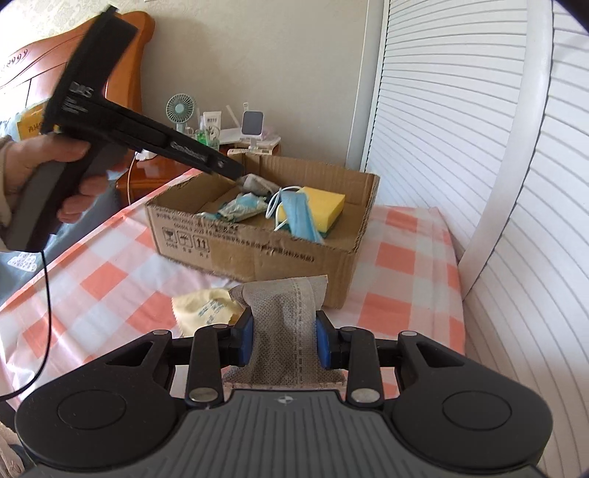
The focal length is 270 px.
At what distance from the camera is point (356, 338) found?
3.54 inches

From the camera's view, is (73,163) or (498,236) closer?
(73,163)

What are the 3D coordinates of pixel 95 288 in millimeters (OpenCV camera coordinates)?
(-242, 45, 287)

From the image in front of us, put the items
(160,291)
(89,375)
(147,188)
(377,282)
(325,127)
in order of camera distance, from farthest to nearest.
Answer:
(325,127) > (147,188) > (377,282) > (160,291) > (89,375)

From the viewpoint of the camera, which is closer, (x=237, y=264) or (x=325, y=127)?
(x=237, y=264)

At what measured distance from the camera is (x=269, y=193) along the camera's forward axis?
0.417m

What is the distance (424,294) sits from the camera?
307 millimetres

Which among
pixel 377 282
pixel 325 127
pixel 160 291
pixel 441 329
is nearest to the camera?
pixel 441 329

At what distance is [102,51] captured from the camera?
0.099 m

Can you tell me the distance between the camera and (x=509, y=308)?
255mm

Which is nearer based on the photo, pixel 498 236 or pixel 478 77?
pixel 498 236

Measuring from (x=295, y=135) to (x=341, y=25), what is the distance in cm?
48.6

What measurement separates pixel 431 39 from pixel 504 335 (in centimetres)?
63.6

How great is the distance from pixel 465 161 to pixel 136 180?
2.625ft

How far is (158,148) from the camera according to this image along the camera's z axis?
0.150 metres

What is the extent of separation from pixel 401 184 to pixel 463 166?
11.12 inches

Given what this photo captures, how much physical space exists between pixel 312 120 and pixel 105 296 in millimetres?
942

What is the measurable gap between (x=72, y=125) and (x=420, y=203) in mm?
647

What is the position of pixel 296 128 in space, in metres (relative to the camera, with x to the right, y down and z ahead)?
(0.044, -0.479, 0.989)

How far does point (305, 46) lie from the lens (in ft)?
2.578

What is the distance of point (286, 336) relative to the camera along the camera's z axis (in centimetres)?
13.1

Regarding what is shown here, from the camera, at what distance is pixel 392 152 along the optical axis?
0.741m

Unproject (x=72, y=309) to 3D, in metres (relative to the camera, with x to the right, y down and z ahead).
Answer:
(-0.258, 0.070, 0.254)
